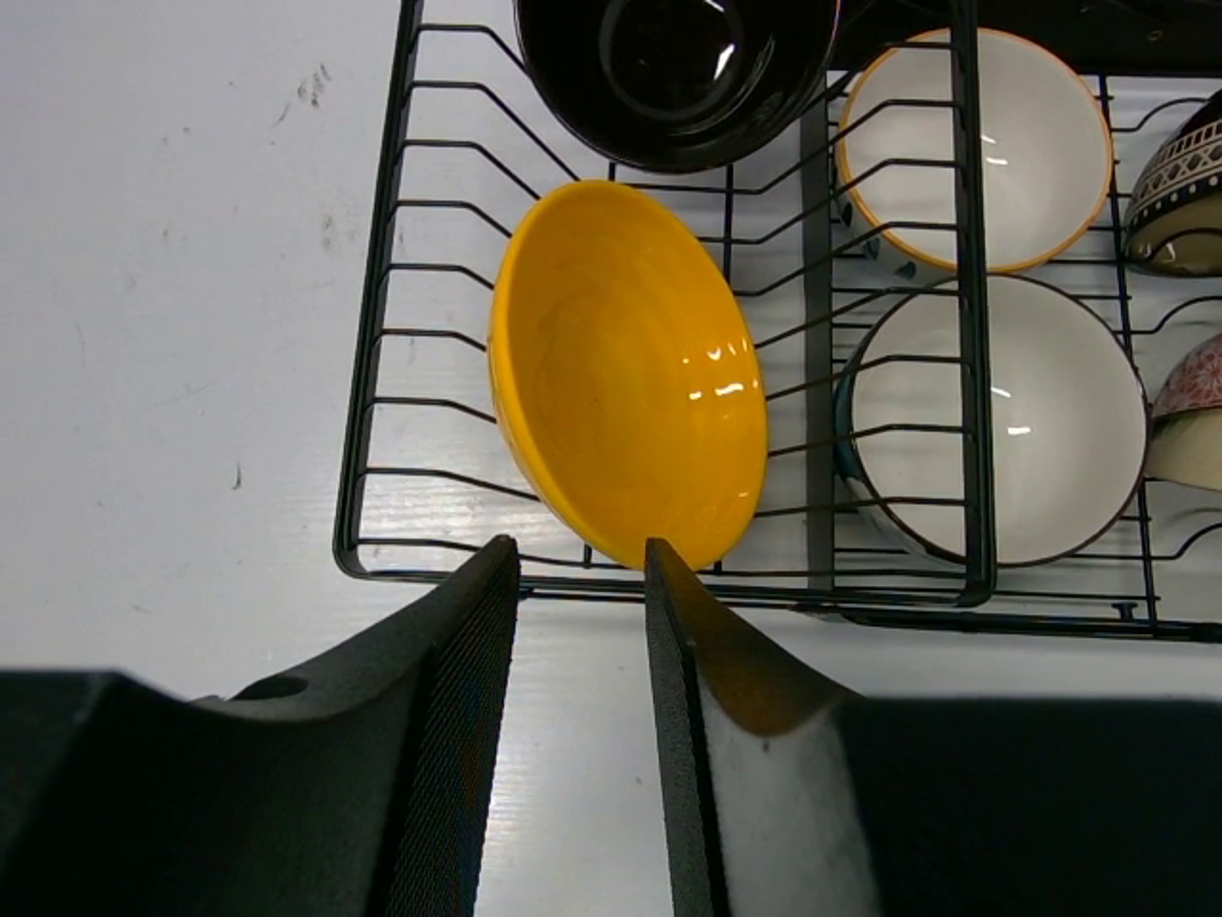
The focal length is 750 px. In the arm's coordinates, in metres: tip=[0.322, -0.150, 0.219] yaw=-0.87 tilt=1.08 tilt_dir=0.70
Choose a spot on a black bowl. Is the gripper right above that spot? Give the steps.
Black bowl: at (669, 85)
Spot straight below the gripper: (593, 589)
Gap right in the picture ≈ 0.028 m
Gap up in the picture ≈ 0.199 m
Picture right, in the arm's axes = (cos(yaw), sin(yaw)) = (cos(-0.87), sin(-0.87)) = (0.645, -0.764)
Picture up, in the arm's axes = (-sin(yaw), cos(yaw)) = (0.764, 0.645)
Move = gap right × picture right + gap up × picture up = 0.028 × (0.645, -0.764) + 0.199 × (0.764, 0.645) = (0.170, 0.107) m
New position = tip + move = (0.322, -0.150) + (0.170, 0.107) = (0.492, -0.043) m
Distance to move = √(0.170² + 0.107²) = 0.201 m
Lined up (within 0.02 m)? 0.201 ≥ 0.02, so no
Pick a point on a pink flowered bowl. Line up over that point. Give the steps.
Pink flowered bowl: at (1194, 386)
Spot straight below the gripper: (593, 589)
Gap right in the picture ≈ 0.236 m
Gap up in the picture ≈ 0.078 m
Picture right, in the arm's axes = (cos(yaw), sin(yaw)) = (cos(-0.87), sin(-0.87)) = (0.645, -0.764)
Picture up, in the arm's axes = (-sin(yaw), cos(yaw)) = (0.764, 0.645)
Move = gap right × picture right + gap up × picture up = 0.236 × (0.645, -0.764) + 0.078 × (0.764, 0.645) = (0.212, -0.130) m
New position = tip + move = (0.322, -0.150) + (0.212, -0.130) = (0.534, -0.280) m
Distance to move = √(0.212² + (-0.130)²) = 0.249 m
Lined up already (within 0.02 m)? 0.249 ≥ 0.02, so no
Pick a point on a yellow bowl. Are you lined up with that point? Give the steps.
Yellow bowl: at (621, 354)
Spot straight below the gripper: (593, 589)
Gap right in the picture ≈ 0.009 m
Gap up in the picture ≈ 0.075 m
Picture right, in the arm's axes = (cos(yaw), sin(yaw)) = (cos(-0.87), sin(-0.87)) = (0.645, -0.764)
Picture up, in the arm's axes = (-sin(yaw), cos(yaw)) = (0.764, 0.645)
Move = gap right × picture right + gap up × picture up = 0.009 × (0.645, -0.764) + 0.075 × (0.764, 0.645) = (0.063, 0.041) m
New position = tip + move = (0.322, -0.150) + (0.063, 0.041) = (0.385, -0.109) m
Distance to move = √(0.063² + 0.041²) = 0.075 m
Lined up (within 0.02 m)? 0.075 ≥ 0.02, so no
